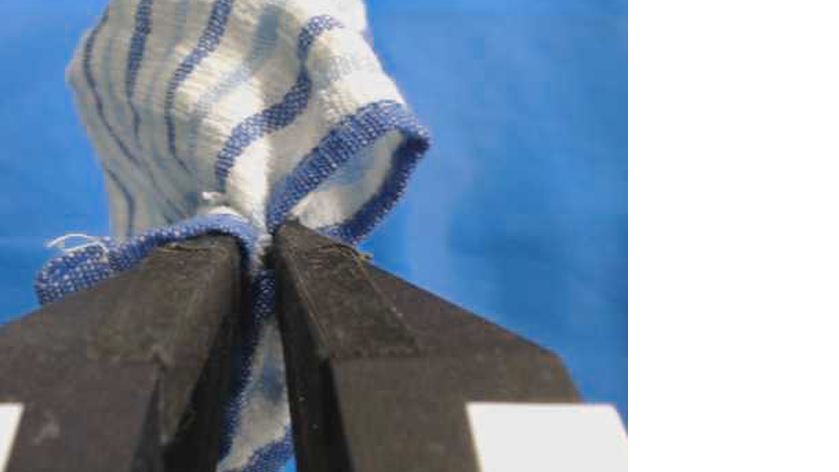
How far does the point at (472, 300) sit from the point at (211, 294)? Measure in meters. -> approx. 0.427 m
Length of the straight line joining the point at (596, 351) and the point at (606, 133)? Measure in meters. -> approx. 0.160 m
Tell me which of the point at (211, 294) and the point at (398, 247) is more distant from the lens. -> the point at (398, 247)
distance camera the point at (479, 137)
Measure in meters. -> approx. 0.591 m
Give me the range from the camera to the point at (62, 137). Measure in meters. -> approx. 0.561 m
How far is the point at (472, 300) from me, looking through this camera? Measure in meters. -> approx. 0.534 m
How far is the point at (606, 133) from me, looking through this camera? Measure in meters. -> approx. 0.601 m
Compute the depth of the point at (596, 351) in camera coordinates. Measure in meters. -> approx. 0.524 m
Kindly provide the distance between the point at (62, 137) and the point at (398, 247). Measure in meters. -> approx. 0.227 m
